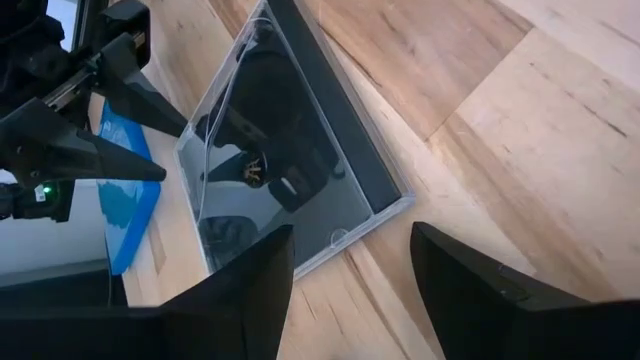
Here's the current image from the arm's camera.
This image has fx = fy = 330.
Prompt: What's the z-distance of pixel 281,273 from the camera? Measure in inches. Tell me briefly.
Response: From the viewpoint of this photo, pixel 281,273 is 3.3 inches away.

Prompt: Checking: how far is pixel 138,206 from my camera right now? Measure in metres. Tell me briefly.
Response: From the viewpoint of this photo, pixel 138,206 is 0.272 metres away.

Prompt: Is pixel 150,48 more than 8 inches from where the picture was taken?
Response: Yes

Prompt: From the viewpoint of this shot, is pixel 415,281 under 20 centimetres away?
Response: Yes

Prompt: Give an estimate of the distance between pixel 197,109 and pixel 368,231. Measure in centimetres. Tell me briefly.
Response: From pixel 197,109 to pixel 368,231 it is 15.0 centimetres.

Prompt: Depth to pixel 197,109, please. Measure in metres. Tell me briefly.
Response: From the viewpoint of this photo, pixel 197,109 is 0.210 metres away.

